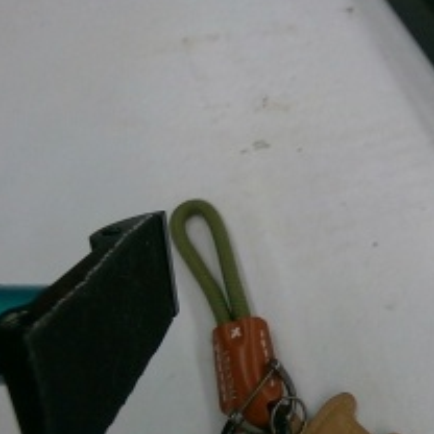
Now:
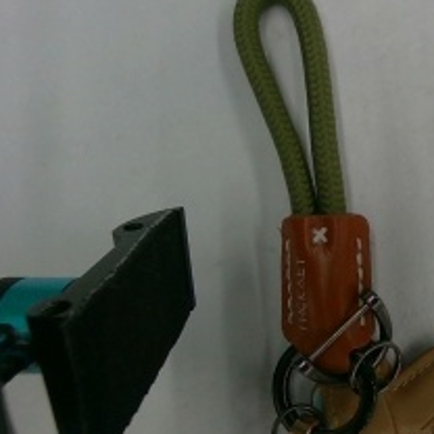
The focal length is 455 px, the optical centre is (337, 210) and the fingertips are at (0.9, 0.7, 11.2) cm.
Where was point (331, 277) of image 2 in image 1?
[247, 359]
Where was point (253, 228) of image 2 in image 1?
[193, 348]
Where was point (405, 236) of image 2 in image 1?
[295, 332]
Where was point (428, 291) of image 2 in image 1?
[319, 364]
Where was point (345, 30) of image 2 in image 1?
[238, 221]
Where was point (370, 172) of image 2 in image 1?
[265, 297]
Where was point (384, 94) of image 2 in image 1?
[267, 250]
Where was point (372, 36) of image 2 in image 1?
[255, 222]
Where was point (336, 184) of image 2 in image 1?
[243, 303]
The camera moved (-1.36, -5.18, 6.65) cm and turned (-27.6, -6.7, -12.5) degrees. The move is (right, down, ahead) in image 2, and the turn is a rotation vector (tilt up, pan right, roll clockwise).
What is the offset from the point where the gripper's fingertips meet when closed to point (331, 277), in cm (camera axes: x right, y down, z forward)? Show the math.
Same point in image 1: (247, 359)
Lens distortion: small
Without the rotation = (247, 359) rotated by (27.6, 6.7, 12.5) degrees = (299, 119)
Shift in y = 119 − 277 = -158 px
Pixels from centre = 119 − 210 = -91 px
Depth = (focal length × move down − pixels from centre × move ahead) / shift = (455 × (-5.18) − (-91) × 6.65) / (-158) = (-2356.9 − (-605.15)) / (-158) = -1751.75 / (-158) = 11.1 cm
Right of the camera = (x − centre x) × depth / focal length = (331 − 337) × 11.1 / 455 = -0.1 cm
Down from the camera = (y − centre y) × depth / focal length = (277 − 210) × 11.1 / 455 = 1.6 cm
From the fingertips = (right, down, depth) − fingertips = (-0.1, 1.6, 11.1) − (0.9, 0.7, 11.2) = (-1.0, 0.9, -0.1) cm
Between the fingers? yes
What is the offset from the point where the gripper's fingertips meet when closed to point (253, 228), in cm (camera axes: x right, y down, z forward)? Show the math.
Same point in image 1: (193, 348)
Lens distortion: small
Without the rotation = (193, 348) rotated by (27.6, 6.7, 12.5) degrees = (250, 97)
Shift in y = 97 − 228 = -131 px
Pixels from centre = 97 − 210 = -113 px
Depth = (focal length × move down − pixels from centre × move ahead) / shift = (455 × (-5.18) − (-113) × 6.65) / (-131) = (-2356.9 − (-751.45)) / (-131) = -1605.45 / (-131) = 12.3 cm
Right of the camera = (x − centre x) × depth / focal length = (253 − 337) × 12.3 / 455 = -2.3 cm
Down from the camera = (y − centre y) × depth / focal length = (228 − 210) × 12.3 / 455 = 0.5 cm
From the fingertips = (right, down, depth) − fingertips = (-2.3, 0.5, 12.3) − (0.9, 0.7, 11.2) = (-3.2, -0.2, 1.1) cm
Between the fingers? maybe
